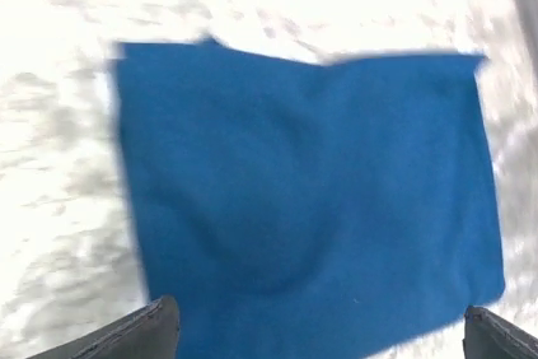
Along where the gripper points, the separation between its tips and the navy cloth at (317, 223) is 0.127 m.
